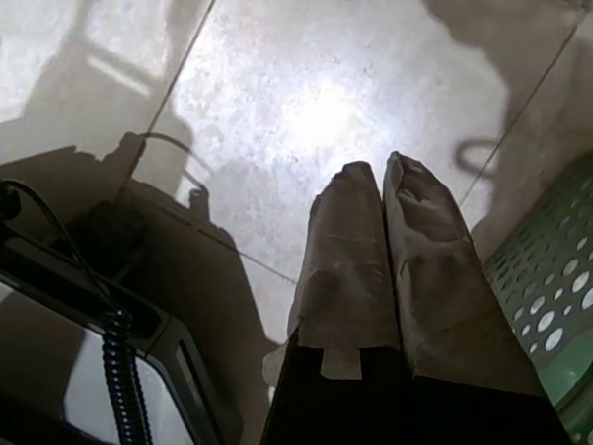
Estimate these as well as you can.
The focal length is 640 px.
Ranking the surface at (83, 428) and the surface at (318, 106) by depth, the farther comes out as the surface at (318, 106).
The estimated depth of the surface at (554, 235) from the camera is 584 mm.
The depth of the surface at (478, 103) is 669 mm.
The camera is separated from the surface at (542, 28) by 640 mm.
